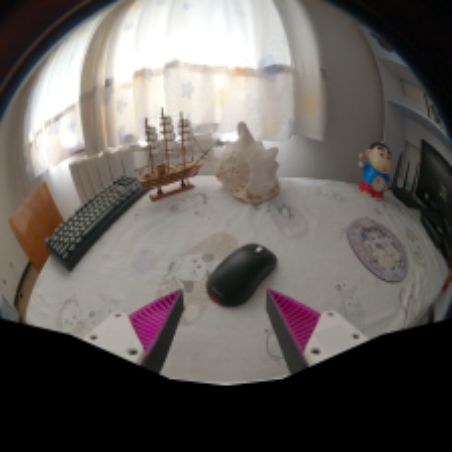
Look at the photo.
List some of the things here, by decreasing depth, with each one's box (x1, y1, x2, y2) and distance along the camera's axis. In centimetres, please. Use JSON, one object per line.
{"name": "white radiator", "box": [69, 147, 137, 204], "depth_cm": 70.0}
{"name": "wooden model ship", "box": [137, 109, 210, 200], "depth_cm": 42.6}
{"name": "white conch shell", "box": [216, 123, 280, 204], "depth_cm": 41.8}
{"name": "black keyboard", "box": [46, 176, 149, 270], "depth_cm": 35.8}
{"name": "black computer mouse", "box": [206, 244, 276, 307], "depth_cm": 24.5}

